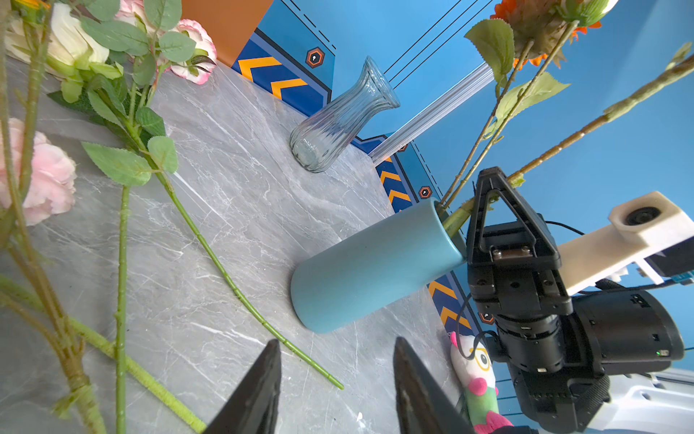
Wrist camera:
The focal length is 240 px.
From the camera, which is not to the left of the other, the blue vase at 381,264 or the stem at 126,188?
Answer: the blue vase
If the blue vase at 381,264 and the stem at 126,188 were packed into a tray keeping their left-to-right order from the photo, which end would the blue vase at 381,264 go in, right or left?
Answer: right
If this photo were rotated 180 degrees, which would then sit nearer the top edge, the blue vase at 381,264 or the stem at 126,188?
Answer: the blue vase
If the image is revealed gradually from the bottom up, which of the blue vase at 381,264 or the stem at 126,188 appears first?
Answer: the blue vase
